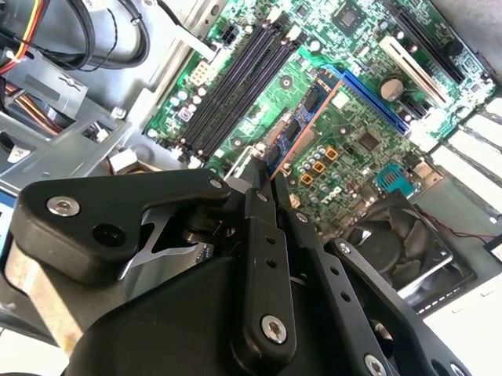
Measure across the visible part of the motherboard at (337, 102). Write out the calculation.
Actual size ~ 24.4 cm
Opposite edges: (214, 26), (424, 155)
Size in pixels = sqrt((424 - 214)**2 + (155 - 26)**2) = 246 px
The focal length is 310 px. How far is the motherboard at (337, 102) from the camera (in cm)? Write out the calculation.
Depth = focal length * actual size / size in pixels = 310 * 24.4 / 246 = 30.7 cm
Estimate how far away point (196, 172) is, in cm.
11.0
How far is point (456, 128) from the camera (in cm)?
31.1
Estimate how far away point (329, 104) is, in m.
0.298
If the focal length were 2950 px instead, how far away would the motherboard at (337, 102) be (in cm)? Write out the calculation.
Depth = focal length * actual size / size in pixels = 2950 * 24.4 / 246 = 292.6 cm
